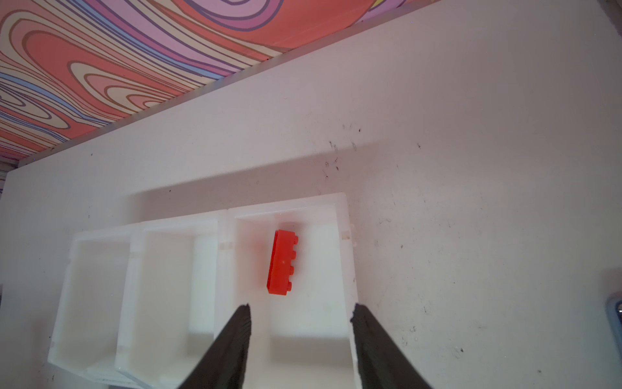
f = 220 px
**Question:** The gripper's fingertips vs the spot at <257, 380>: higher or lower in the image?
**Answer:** In the image, the gripper's fingertips appear higher than the spot at <257, 380>.

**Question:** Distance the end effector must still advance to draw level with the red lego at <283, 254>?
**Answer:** The fingertips would draw level with the red lego at <283, 254> after a forward move of 4.9 in.

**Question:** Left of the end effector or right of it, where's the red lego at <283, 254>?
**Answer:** With respect to the fingers, the red lego at <283, 254> is located on the left.

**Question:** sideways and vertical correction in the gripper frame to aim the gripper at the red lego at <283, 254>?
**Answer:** The alignment correction needed for the red lego at <283, 254> in the gripper's frame is 0.6 in left and 3.0 in down.

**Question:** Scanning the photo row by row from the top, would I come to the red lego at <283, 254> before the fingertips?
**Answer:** Yes.

